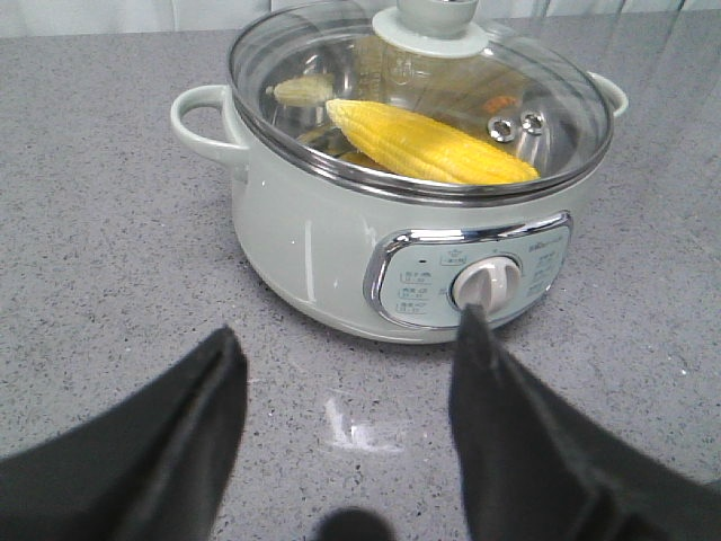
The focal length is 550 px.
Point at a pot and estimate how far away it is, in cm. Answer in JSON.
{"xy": [381, 254], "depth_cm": 28.6}
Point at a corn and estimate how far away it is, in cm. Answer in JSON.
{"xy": [419, 147], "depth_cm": 38.4}
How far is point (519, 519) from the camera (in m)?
0.084
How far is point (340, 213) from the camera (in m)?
0.283
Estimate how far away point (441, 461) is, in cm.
31.4
